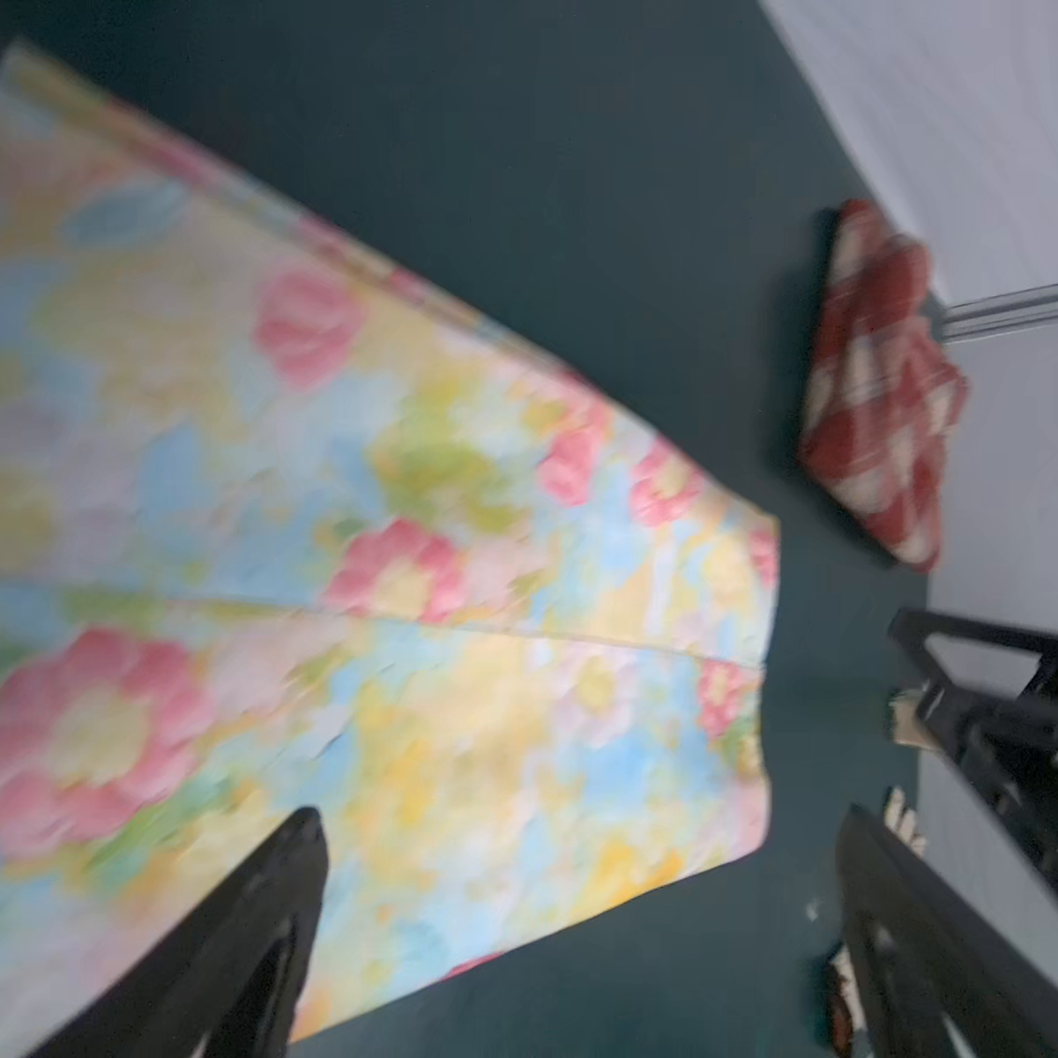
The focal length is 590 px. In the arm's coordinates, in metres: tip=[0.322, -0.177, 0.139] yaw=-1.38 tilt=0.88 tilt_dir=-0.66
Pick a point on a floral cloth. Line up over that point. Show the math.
Floral cloth: at (219, 545)
Spot straight below the gripper: (308, 712)
Offset right in the picture ≈ -0.026 m
Offset up in the picture ≈ 0.048 m
Picture right, in the arm's axes = (cos(yaw), sin(yaw)) = (cos(-1.38), sin(-1.38)) = (0.190, -0.982)
Picture up, in the arm's axes = (-sin(yaw), cos(yaw)) = (0.982, 0.190)
Move = offset right × picture right + offset up × picture up = -0.026 × (0.190, -0.982) + 0.048 × (0.982, 0.190) = (0.042, 0.035) m
New position = tip + move = (0.322, -0.177) + (0.042, 0.035) = (0.364, -0.142) m
Distance to move = √(0.042² + 0.035²) = 0.055 m
Lined up before moving (within 0.02 m)? 0.055 ≥ 0.02, so no
